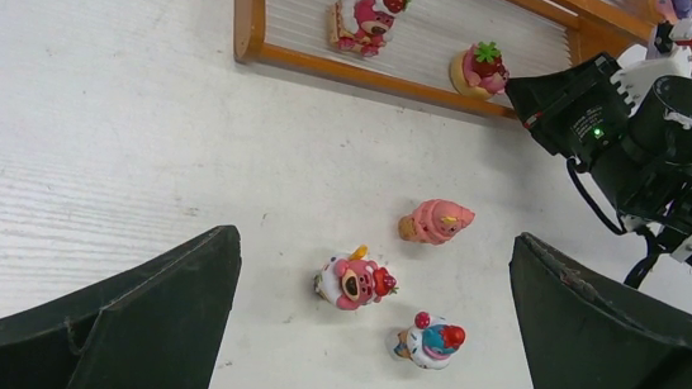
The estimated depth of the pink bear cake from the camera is 332 mm.
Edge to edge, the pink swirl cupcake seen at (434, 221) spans 37 mm.
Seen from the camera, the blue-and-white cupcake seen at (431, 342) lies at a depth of 359 mm.
